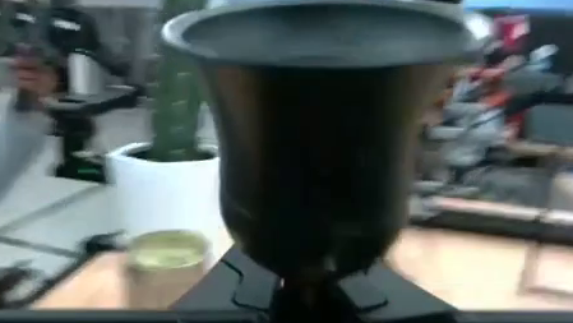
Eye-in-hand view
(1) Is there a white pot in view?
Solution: Yes, there is a white pot behind the dark cup, on the left.
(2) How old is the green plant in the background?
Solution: Can't tell from the photo
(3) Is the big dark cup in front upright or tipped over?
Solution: Upright
(4) What depth does the camera see the point at (x=322, y=125) at?
Solution: 6 cm, roughly.
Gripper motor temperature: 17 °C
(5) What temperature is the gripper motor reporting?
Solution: The gripper motor is reporting 17 °C.
(6) Which is nearer in depth, point (x=162, y=95) or point (x=401, y=286)?
Solution: Point (x=401, y=286), by the look of it.
